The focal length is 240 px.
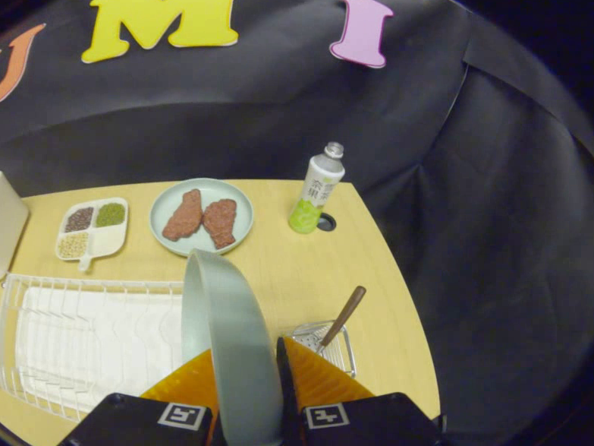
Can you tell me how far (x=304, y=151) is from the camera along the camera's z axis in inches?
27.99

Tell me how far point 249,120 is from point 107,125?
1.203 ft

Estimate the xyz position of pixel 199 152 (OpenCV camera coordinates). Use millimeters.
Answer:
(-255, -225, 597)

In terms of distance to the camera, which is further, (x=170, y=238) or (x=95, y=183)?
(x=95, y=183)

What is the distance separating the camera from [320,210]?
1.595ft

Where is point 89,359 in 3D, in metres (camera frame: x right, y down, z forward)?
(-0.306, 0.233, 0.206)

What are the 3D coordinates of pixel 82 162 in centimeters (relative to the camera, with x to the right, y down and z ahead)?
(-56.5, -21.4, 44.9)

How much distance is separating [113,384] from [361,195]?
99.3 centimetres

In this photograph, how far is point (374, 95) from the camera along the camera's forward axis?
0.592 m

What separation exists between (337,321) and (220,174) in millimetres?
578

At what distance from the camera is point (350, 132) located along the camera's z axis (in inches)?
27.31

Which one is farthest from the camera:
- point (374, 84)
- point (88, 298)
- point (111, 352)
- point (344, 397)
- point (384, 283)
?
point (374, 84)

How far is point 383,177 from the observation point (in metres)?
0.892

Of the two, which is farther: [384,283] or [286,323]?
[384,283]

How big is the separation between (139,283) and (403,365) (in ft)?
1.687

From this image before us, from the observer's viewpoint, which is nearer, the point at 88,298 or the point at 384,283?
the point at 88,298

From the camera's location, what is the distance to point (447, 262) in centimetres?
76.9

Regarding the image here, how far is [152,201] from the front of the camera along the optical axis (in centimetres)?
49.9

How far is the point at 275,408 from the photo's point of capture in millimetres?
67

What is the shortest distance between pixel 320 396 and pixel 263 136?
0.662m

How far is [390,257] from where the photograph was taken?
0.561 meters

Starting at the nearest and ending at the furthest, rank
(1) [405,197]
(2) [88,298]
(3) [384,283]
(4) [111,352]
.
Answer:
(4) [111,352], (2) [88,298], (3) [384,283], (1) [405,197]

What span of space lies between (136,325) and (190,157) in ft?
1.656
